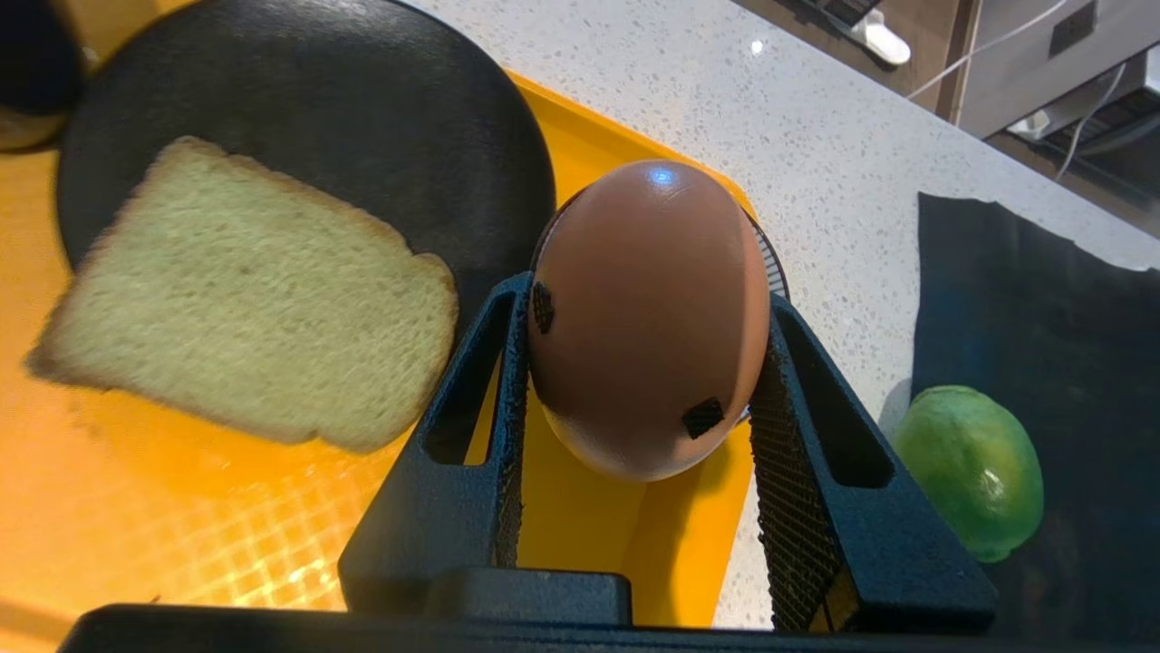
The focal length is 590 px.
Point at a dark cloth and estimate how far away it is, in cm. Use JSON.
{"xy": [1068, 363], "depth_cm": 38.3}
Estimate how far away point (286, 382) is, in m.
0.226
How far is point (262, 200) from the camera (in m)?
0.239
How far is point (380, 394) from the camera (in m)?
0.234
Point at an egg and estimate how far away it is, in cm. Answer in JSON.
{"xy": [649, 317], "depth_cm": 8.7}
